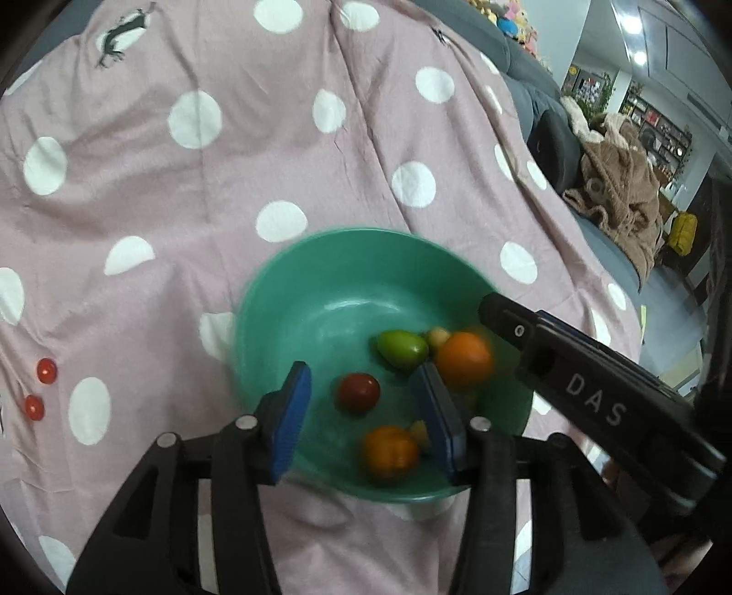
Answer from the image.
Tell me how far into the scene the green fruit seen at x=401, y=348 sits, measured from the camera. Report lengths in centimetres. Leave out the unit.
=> 22.2
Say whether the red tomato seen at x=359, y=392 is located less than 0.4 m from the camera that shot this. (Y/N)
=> Y
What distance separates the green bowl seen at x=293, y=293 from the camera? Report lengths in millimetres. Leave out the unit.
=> 218
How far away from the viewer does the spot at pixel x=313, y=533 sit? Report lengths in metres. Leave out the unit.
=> 0.116
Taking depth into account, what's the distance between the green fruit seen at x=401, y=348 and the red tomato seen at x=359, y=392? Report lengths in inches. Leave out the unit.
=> 2.0
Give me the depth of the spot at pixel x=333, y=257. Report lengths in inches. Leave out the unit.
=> 9.2
